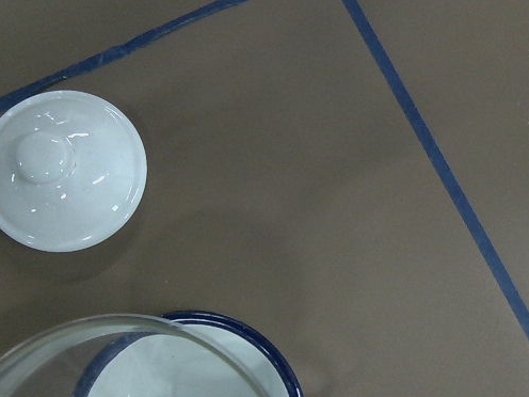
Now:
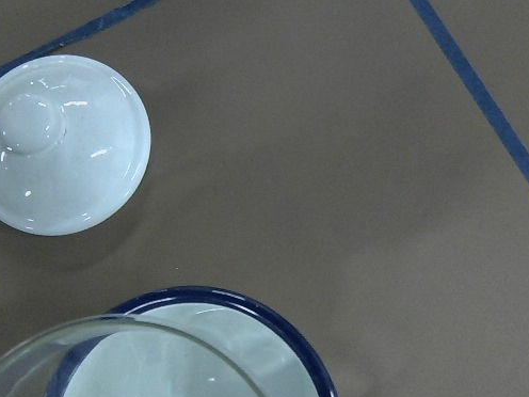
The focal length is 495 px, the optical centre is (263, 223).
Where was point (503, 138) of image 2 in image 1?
[444, 179]
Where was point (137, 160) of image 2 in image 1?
[133, 187]
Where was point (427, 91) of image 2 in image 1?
[383, 136]
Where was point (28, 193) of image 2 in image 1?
[39, 216]
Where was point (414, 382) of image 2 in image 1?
[362, 380]
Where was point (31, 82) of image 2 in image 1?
[39, 115]
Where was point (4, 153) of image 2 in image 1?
[14, 178]
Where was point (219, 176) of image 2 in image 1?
[204, 202]
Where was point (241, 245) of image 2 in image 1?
[222, 263]
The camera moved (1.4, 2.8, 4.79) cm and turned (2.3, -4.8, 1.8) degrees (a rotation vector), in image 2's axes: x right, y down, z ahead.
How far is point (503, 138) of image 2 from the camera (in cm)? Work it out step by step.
Match in image 1: (444, 179)
Lens distortion: small
Corrected for the turn = (444, 179) rotated by (-2.3, 4.8, -1.8) degrees = (491, 191)
Parallax in y = 191 − 138 = 53 px
Pixels from centre = 191 − 223 = -32 px
Depth = (focal length × move down − pixels from centre × move ahead) ÷ parallax = (495 × 2.8 − (-32) × 4.79) ÷ 53 = (1386 − (-153.28)) ÷ 53 = 1539.28 ÷ 53 = 29.0 cm
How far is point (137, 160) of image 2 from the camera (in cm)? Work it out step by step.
Match in image 1: (133, 187)
Lens distortion: small
Corrected for the turn = (133, 187) rotated by (-2.3, 4.8, -1.8) degrees = (176, 211)
Parallax in y = 211 − 160 = 51 px
Pixels from centre = 211 − 223 = -12 px
Depth = (focal length × move down − pixels from centre × move ahead) ÷ parallax = (495 × 2.8 − (-12) × 4.79) ÷ 51 = (1386 − (-57.48)) ÷ 51 = 1443.48 ÷ 51 = 28.3 cm
